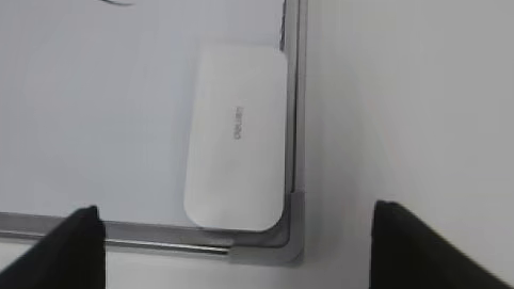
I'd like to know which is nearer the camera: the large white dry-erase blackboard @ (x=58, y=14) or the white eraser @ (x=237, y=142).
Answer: The white eraser.
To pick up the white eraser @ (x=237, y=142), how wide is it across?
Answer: Around 2.3 inches.
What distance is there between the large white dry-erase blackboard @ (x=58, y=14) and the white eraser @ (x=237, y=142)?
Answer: Around 7.3 inches.
